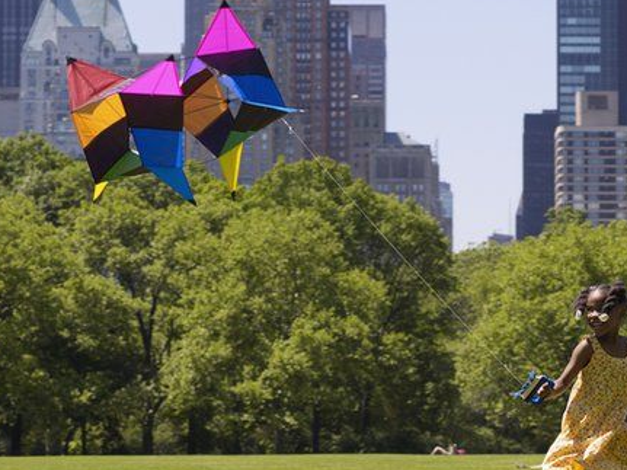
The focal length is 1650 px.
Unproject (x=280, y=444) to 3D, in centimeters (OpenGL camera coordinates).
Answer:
(-158, -994, -7864)

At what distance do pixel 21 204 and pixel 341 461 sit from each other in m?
28.5

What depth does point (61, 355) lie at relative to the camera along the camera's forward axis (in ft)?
253

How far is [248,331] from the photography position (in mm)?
75726

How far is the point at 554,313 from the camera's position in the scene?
7708 centimetres

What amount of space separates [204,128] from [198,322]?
5936 centimetres

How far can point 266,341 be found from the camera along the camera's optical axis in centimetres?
7546

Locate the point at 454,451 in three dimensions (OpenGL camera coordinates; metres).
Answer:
(6.24, -9.61, -72.79)

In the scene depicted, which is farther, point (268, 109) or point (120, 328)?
point (120, 328)

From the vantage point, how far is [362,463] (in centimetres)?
5268

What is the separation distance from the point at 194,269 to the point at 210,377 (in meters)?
6.36

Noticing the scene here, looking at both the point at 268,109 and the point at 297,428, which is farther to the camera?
the point at 297,428

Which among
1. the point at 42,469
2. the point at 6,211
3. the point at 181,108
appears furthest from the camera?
the point at 6,211

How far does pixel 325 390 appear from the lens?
74.1 metres

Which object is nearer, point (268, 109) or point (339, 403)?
point (268, 109)

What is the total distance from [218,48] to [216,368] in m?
58.8

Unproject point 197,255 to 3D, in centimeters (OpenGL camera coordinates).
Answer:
(-545, -96, -7848)

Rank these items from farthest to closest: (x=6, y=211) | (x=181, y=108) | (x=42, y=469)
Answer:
(x=6, y=211) → (x=42, y=469) → (x=181, y=108)

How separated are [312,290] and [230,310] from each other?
4572 millimetres

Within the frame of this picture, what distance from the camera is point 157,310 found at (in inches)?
3118

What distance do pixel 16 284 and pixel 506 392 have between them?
78.1ft

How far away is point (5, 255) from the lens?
72.0 meters

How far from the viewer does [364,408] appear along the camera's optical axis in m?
80.0
